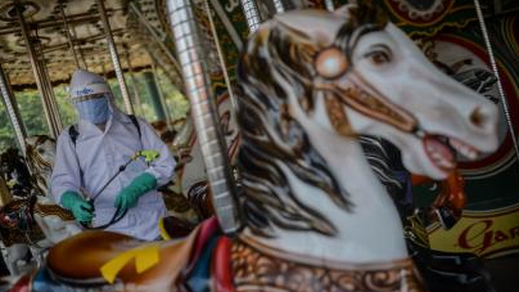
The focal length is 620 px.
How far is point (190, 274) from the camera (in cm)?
225.5
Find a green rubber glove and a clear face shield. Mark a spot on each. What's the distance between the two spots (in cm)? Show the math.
Green rubber glove: pixel (135, 192), depth ≈ 311.2 cm
Clear face shield: pixel (94, 107), depth ≈ 336.8 cm
Offset in the image plane ≈ 51.7 cm
Depth offset = 336.8 - 311.2 = 25.6 cm
Distance = √(offset in the image plane² + depth offset²) = √(51.7² + 25.6²) = 57.7 cm
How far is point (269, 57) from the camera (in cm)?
217.5
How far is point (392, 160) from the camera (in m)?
3.118
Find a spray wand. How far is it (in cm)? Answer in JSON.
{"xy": [121, 169], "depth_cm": 315.5}
